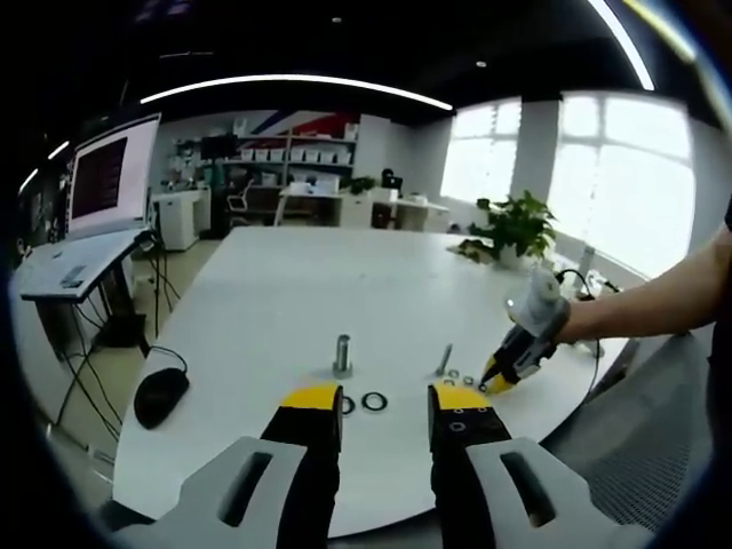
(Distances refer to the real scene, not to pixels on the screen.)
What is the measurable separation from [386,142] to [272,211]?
9.856 ft

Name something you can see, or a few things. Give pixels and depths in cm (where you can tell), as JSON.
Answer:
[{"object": "potted plant", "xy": [517, 229], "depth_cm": 85.7}, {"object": "slim stud", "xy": [445, 361], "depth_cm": 36.6}, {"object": "monitor", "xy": [109, 177]}, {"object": "black mouse", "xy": [162, 395]}]

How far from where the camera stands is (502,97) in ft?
8.540

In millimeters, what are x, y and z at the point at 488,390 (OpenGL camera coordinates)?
(166, -174, -322)

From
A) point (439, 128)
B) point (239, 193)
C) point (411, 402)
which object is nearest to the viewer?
point (411, 402)

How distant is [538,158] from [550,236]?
217.4cm

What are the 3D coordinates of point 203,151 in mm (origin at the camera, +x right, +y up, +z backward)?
(-2764, 1959, -2572)

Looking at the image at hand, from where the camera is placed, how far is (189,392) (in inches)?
9.10

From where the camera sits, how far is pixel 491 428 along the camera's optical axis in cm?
6.7

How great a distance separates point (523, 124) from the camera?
7.635 ft

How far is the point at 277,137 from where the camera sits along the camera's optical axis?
426.1cm

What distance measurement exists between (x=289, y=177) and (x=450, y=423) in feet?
18.006

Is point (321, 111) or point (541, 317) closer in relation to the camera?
point (541, 317)

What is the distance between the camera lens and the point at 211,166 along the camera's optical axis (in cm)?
276.2

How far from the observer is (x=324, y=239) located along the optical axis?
38.63 inches

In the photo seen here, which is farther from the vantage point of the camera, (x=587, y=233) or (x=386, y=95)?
(x=386, y=95)

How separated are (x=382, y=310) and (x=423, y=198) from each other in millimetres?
3656

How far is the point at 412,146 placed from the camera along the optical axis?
208.87 inches
